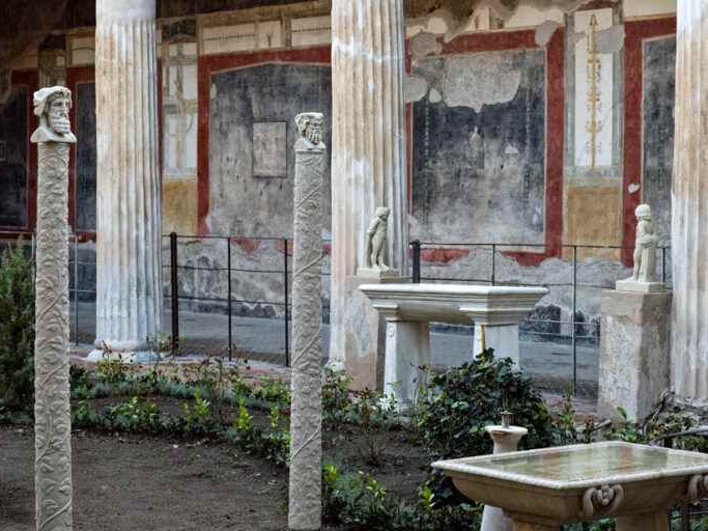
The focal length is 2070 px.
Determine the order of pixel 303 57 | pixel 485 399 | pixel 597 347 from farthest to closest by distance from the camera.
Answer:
pixel 303 57, pixel 597 347, pixel 485 399

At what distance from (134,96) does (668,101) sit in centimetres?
480

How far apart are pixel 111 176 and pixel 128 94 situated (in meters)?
0.74

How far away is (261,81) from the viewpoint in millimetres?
23681

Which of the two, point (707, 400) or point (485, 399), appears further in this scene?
point (707, 400)

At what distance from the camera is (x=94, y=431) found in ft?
45.1

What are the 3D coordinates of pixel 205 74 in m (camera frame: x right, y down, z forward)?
(-1.75, -2.26, 24.48)

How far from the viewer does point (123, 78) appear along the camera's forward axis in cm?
1834

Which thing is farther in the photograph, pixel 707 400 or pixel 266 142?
pixel 266 142

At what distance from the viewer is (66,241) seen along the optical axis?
24.8ft

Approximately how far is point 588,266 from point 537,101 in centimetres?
179

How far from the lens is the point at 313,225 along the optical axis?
9124 millimetres

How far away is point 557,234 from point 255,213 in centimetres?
497

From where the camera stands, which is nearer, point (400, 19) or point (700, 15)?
point (700, 15)

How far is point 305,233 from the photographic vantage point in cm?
910

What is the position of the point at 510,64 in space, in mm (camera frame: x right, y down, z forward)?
(1546, -1981, 20434)

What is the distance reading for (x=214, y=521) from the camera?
33.0 feet

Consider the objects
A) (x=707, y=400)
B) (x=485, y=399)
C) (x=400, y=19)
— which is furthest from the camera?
(x=400, y=19)

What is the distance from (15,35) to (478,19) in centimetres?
854

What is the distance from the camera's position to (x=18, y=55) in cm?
2709

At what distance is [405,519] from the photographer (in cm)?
953

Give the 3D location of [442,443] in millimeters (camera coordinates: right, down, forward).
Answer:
(430, 867, 10084)

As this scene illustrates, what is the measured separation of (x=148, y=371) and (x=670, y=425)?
6.76 metres
